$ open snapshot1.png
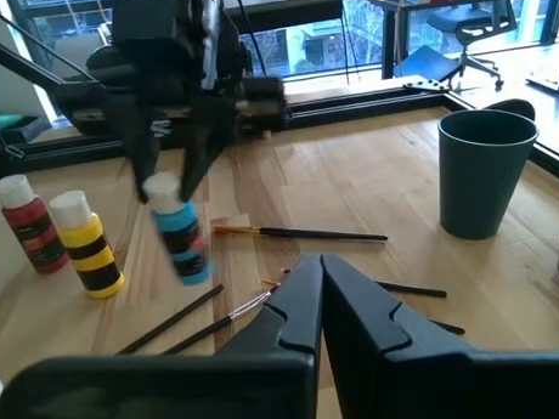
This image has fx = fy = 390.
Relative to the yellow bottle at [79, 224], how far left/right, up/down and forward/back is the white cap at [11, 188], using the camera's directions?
79 millimetres left, 30 millimetres up, 31 millimetres forward.

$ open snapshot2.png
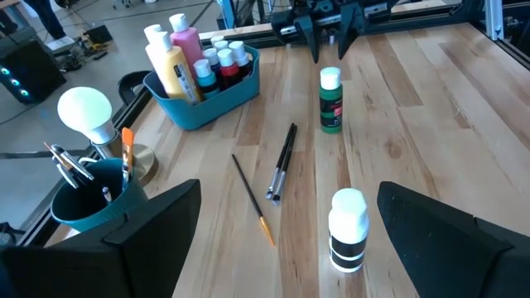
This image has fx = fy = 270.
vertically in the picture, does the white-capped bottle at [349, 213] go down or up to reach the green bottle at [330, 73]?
Up.

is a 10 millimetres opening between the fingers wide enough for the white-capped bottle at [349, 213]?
No.

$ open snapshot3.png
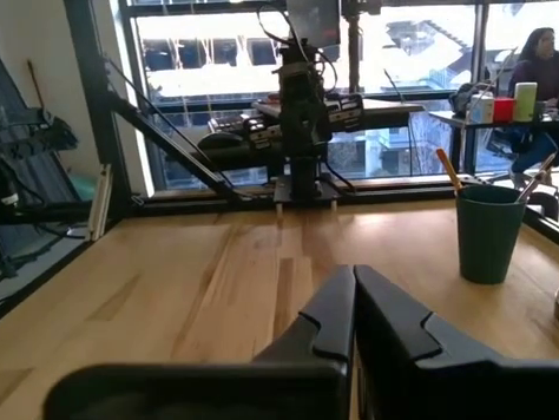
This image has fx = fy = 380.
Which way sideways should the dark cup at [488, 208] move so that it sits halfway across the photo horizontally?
Left.

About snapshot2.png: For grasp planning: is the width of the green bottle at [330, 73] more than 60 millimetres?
No.

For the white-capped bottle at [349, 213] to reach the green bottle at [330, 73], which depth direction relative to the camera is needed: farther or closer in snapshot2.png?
Farther.

